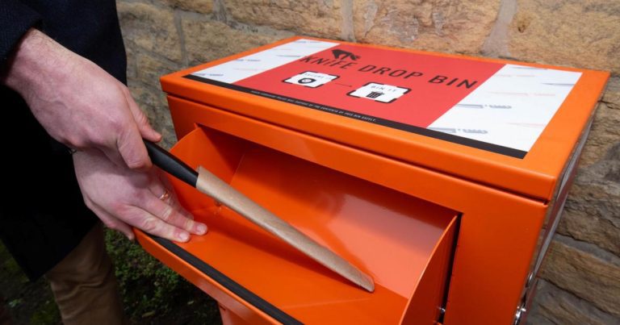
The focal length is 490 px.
How far back from the lens is the knife? roughly 45.8 centimetres
Tell me how far it is between the sandstone block at [220, 39] and the knife at [256, 214]. roughly 61.2 centimetres
how far is point [412, 212] from the bin lid at [413, 105] in real life roughly 10.7 centimetres
Quick one: depth of the bin lid? roughly 48.8 centimetres
